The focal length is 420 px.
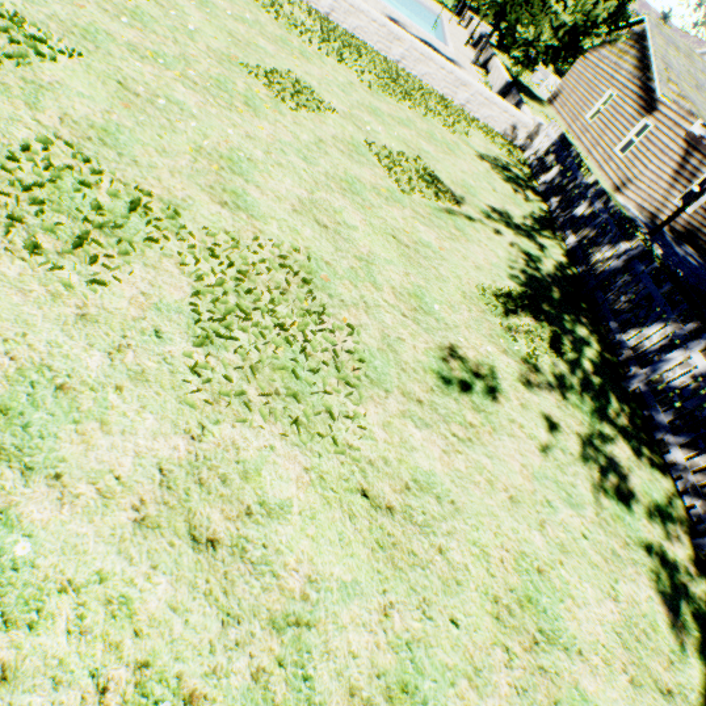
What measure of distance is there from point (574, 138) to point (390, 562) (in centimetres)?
2703

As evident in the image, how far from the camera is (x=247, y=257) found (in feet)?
13.7

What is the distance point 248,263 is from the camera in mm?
4206

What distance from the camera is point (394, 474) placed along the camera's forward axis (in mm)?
3577

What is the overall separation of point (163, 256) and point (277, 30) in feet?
28.6

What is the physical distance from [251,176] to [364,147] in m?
3.25

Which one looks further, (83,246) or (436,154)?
(436,154)

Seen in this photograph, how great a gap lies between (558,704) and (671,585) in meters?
2.28

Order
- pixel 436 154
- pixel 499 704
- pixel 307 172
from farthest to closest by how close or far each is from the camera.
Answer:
pixel 436 154 → pixel 307 172 → pixel 499 704

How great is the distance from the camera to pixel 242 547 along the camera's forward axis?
2.66 metres

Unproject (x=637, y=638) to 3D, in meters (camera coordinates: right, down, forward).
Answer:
(2.49, 2.50, 3.80)

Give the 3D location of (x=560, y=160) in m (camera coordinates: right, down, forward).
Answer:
(5.70, -5.30, 11.53)

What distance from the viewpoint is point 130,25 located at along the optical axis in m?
6.17

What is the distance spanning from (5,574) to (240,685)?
1.32 m

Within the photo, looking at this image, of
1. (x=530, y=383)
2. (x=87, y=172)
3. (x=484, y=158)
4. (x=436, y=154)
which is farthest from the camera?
(x=484, y=158)

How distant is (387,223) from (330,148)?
72.2 inches

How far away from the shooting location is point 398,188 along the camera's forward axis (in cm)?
731

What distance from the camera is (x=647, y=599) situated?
164 inches

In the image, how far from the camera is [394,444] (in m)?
3.78

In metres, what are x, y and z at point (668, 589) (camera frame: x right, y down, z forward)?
(3.20, 2.40, 4.39)

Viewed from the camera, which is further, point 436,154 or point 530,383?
point 436,154

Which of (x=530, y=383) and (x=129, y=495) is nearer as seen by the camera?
(x=129, y=495)

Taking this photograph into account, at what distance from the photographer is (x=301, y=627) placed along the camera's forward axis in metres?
2.56
